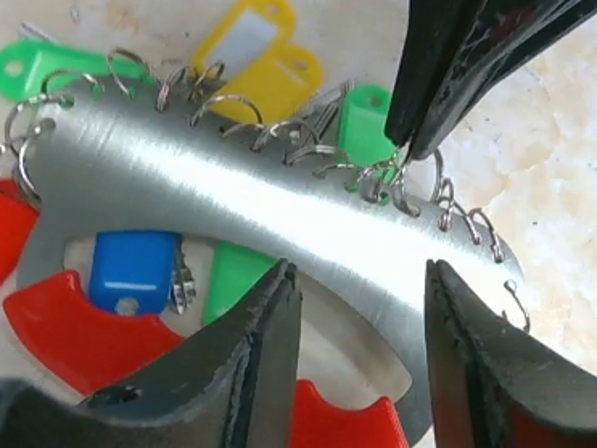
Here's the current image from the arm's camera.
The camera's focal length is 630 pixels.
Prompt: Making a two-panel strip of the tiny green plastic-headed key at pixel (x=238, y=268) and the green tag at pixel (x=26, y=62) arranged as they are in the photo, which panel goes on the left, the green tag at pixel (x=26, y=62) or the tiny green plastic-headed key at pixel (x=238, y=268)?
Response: the green tag

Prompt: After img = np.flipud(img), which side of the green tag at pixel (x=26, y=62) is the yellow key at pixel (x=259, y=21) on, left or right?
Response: right

